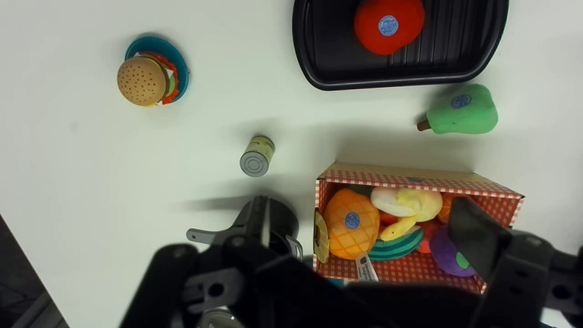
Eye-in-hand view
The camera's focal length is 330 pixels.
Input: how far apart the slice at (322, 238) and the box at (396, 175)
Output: About 14.1 cm.
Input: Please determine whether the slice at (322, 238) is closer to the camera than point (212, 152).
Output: Yes.
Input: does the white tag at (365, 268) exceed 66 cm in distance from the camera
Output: No.
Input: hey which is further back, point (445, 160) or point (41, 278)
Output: Point (41, 278).
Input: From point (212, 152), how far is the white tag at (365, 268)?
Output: About 30.0 cm.
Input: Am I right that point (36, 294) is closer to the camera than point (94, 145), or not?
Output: No.
